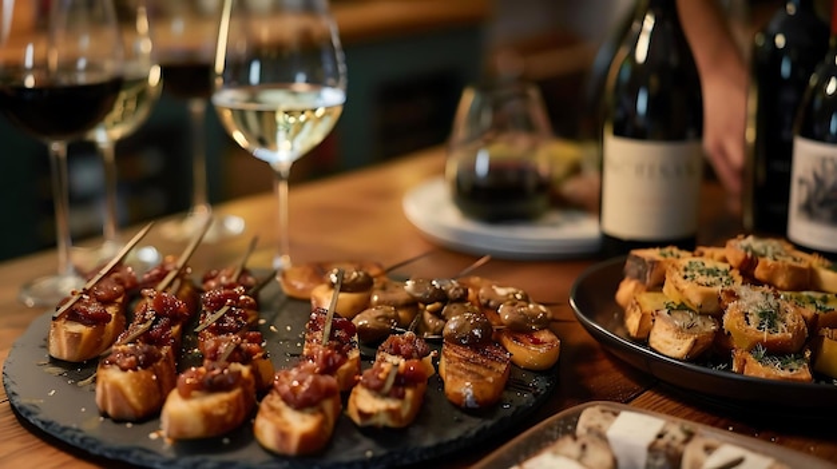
Q1. Is the separation between the wine glass stem seen at 60,205 and the camera under 190 centimeters?
A1. yes

Q2. From the camera's point of view, is the wine glass bowl seen at 500,152 or the wooden skewer seen at 103,270 farther away? Answer in a sentence.
A2. The wine glass bowl is the farther one.

Q3. Which one is farther, camera-wise: the surface at 526,203 or the surface at 685,290? Answer in a sentence.
A3. The surface at 526,203, it's more distant.

